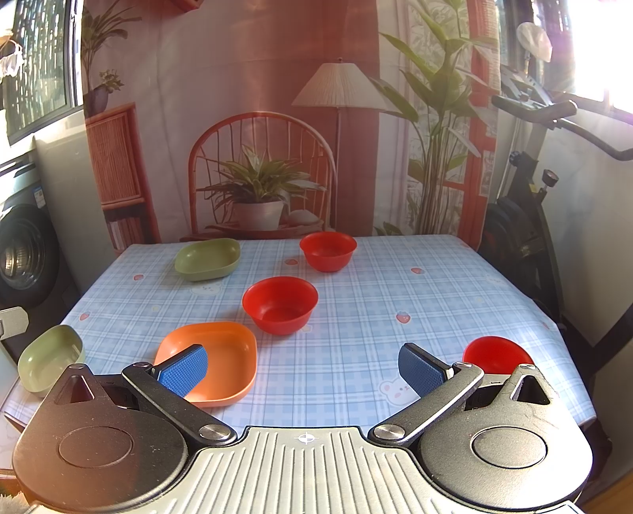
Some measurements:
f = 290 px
Is the orange plate at x=222, y=362 less than 0.2 metres away from where the picture was taken? Return a boolean.
=> false
How much depth separates the point at x=166, y=350 from the exercise bike at x=533, y=206 (metres)?
=> approx. 0.282 metres
Estimate how far the exercise bike at x=533, y=206 lies from the orange plate at x=222, y=362 in the physical scene. Give it in metres.
=> approx. 0.916 metres
